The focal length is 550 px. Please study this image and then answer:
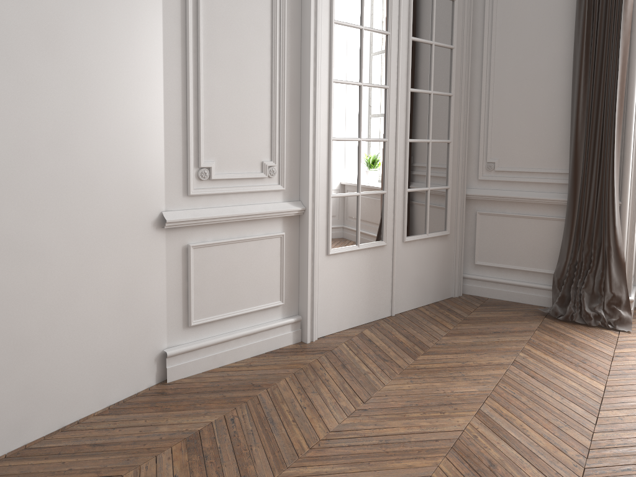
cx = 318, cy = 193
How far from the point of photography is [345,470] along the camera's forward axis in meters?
1.93

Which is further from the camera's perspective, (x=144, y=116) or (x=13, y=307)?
(x=144, y=116)

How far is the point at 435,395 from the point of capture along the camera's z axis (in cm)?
251

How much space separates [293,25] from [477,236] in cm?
217

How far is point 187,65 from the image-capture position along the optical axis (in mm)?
2587

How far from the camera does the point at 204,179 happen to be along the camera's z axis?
269cm

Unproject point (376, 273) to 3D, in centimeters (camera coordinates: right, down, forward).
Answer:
(37, 51, 354)

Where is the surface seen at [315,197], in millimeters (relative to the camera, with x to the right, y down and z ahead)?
(-12, 18, 3105)

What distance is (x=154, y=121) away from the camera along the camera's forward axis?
249cm

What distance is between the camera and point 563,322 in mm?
3585

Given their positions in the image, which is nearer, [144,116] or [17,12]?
[17,12]

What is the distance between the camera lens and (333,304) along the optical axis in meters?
3.30

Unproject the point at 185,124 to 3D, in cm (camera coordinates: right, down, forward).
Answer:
(-63, -33, 262)

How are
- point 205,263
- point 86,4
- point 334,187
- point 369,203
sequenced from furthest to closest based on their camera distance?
point 369,203 > point 334,187 > point 205,263 > point 86,4

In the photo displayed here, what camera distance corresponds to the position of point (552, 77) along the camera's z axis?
3.83 meters

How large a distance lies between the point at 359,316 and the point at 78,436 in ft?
5.91

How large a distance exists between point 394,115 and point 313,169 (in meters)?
0.77

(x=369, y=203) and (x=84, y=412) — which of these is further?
(x=369, y=203)

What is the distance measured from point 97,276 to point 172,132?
2.41 ft

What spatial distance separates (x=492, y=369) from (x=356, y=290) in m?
0.94

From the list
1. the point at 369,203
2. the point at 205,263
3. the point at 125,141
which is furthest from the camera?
the point at 369,203

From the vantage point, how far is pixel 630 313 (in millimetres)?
3501

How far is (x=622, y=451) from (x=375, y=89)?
225 cm
